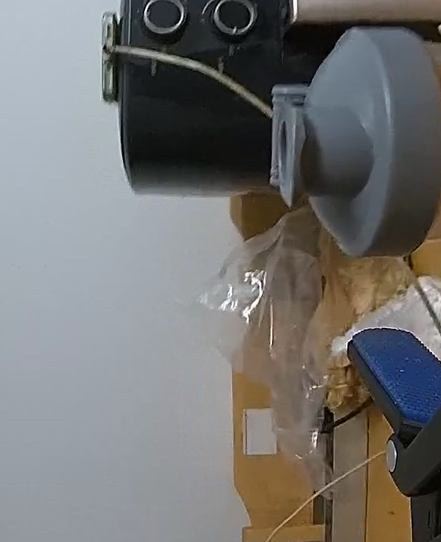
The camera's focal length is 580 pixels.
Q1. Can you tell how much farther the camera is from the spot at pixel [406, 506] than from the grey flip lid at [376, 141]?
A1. Roughly 0.411 metres farther from the camera.

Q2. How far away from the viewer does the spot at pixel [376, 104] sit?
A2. 0.195 metres from the camera.

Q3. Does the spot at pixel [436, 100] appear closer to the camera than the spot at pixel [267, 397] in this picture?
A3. yes

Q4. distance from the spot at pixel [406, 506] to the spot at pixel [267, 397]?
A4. 0.325 metres

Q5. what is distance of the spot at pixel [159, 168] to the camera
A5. Roughly 0.501 metres from the viewpoint.

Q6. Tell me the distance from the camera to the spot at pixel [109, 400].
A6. Roughly 0.910 metres.

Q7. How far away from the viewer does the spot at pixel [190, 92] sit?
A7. Estimated at 0.451 metres.

